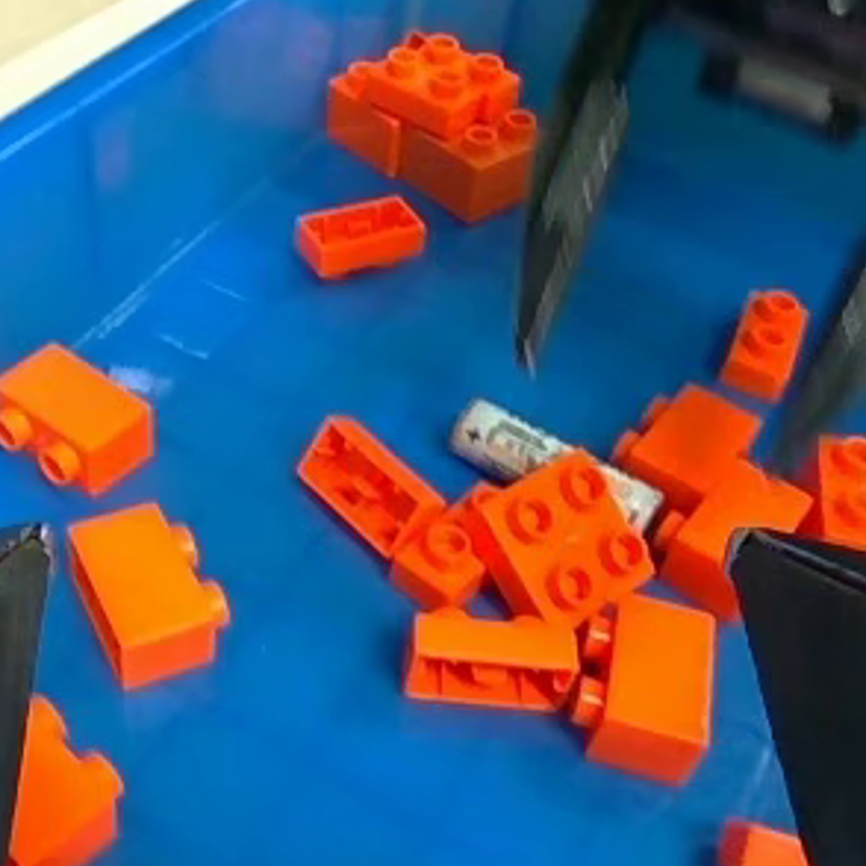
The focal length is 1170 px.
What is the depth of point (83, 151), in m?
0.254
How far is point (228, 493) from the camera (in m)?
0.252
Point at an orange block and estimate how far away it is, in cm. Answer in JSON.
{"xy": [60, 413], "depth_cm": 24.5}
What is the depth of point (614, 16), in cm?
20.6
